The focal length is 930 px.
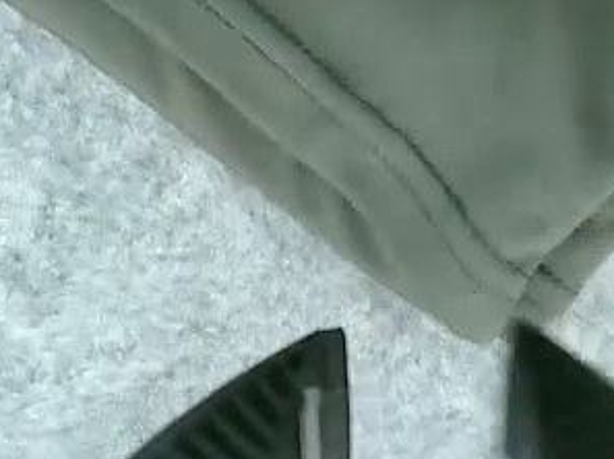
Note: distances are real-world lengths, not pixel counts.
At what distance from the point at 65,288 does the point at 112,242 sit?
17mm

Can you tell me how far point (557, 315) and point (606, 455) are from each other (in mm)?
110

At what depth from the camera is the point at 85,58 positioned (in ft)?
0.657

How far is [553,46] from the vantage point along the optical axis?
18.5 centimetres

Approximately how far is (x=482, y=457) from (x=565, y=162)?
3.09 inches

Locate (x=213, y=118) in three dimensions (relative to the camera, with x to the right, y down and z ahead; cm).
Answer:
(-2.0, -2.4, 20.1)

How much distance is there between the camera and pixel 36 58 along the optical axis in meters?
0.202

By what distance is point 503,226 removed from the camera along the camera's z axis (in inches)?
7.89

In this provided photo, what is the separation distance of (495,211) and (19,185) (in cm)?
10.5

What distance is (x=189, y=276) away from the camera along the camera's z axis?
21.8 centimetres

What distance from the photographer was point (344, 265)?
0.211 m

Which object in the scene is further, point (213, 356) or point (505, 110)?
point (213, 356)

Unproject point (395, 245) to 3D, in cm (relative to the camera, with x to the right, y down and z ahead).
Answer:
(2.0, 0.3, 20.6)

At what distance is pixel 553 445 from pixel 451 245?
101 mm

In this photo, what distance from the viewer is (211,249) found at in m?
0.214

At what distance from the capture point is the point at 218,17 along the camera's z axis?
0.193 metres

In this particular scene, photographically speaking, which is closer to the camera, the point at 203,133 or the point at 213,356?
the point at 203,133

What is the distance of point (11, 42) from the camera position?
7.94 inches

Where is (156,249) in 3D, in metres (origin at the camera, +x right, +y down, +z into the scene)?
(-0.034, 0.004, 0.216)
